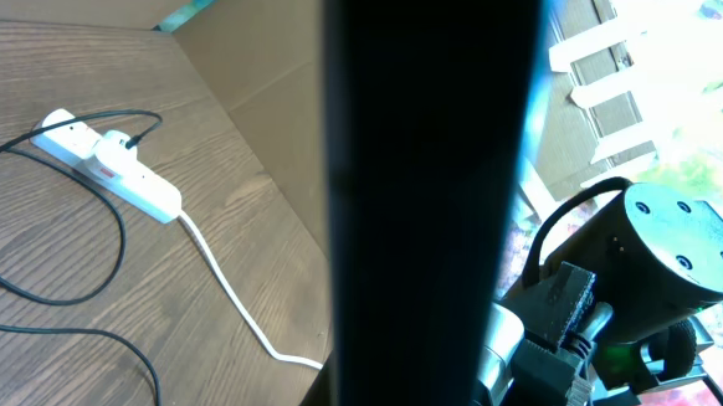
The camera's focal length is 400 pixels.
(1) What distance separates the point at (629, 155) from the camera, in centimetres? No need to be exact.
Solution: The point at (629, 155) has a depth from the camera of 95 centimetres.
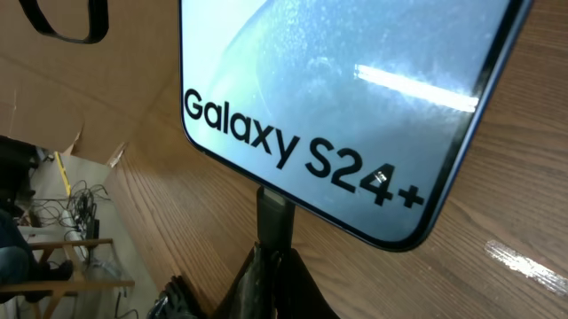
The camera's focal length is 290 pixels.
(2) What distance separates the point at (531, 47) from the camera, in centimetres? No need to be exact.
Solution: The point at (531, 47) has a depth from the camera of 35 centimetres.
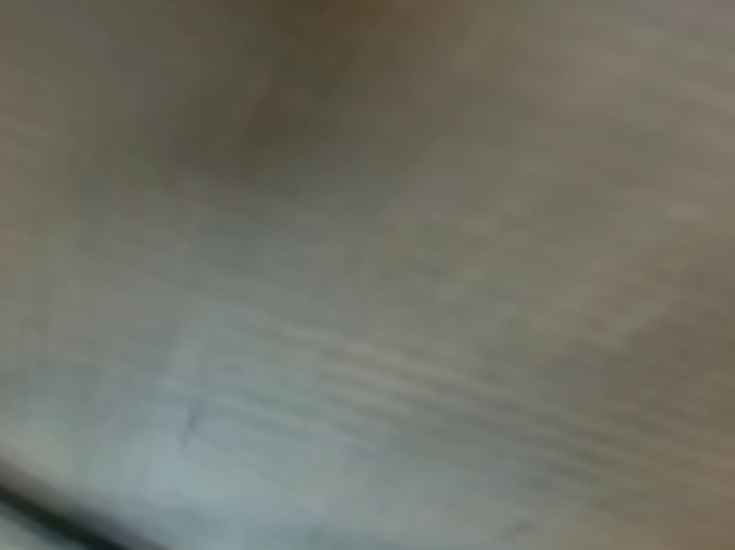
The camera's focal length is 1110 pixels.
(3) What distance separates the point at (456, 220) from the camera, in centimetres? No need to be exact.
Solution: The point at (456, 220) has a depth from the camera of 14 centimetres.
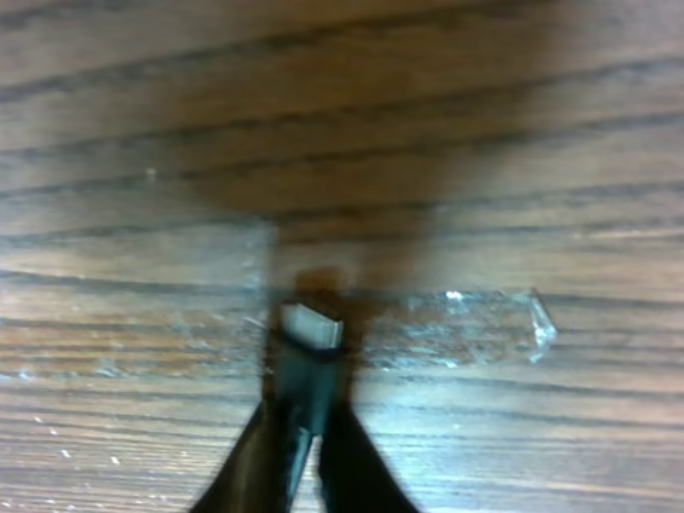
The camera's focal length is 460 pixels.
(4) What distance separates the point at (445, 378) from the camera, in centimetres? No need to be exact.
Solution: The point at (445, 378) has a depth from the camera of 9 centimetres.
